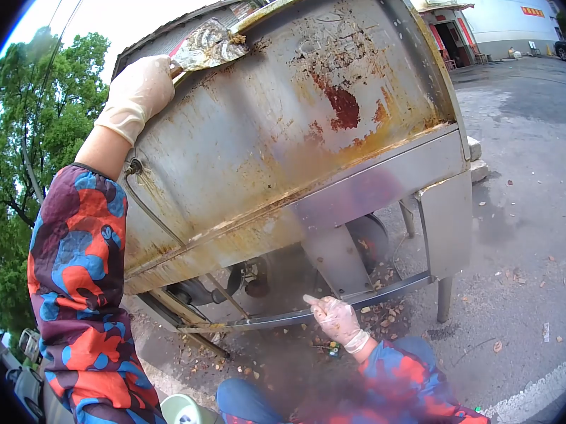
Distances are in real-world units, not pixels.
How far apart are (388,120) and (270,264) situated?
1082 millimetres

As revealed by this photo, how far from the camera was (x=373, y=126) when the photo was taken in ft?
1.065

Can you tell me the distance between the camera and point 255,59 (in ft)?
0.974

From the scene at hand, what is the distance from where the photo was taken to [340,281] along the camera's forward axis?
0.492 meters

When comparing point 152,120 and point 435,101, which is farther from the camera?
point 152,120

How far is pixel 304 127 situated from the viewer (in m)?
0.350

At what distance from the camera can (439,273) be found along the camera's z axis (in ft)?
1.394

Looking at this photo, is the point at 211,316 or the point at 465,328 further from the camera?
the point at 211,316

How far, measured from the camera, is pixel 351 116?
32.7 centimetres

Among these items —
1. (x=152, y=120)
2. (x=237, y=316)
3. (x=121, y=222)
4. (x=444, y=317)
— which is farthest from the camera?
(x=237, y=316)

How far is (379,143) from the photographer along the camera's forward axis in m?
0.339

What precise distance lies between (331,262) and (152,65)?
0.480 meters

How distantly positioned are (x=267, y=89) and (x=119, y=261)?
335 millimetres

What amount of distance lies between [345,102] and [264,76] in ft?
0.472

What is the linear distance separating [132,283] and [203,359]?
0.864 meters

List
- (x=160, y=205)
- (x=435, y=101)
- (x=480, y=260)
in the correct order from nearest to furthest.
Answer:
(x=435, y=101) < (x=160, y=205) < (x=480, y=260)

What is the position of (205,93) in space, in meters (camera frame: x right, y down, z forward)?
(-0.146, -0.217, 0.338)

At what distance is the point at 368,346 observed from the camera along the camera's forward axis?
34.0 centimetres

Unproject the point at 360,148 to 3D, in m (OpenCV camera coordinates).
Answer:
(0.135, -0.112, 0.351)

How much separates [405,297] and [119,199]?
109.7 centimetres

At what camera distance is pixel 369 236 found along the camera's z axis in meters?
0.470

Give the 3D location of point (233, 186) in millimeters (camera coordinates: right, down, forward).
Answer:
(-101, -53, 432)

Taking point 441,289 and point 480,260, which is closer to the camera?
point 441,289
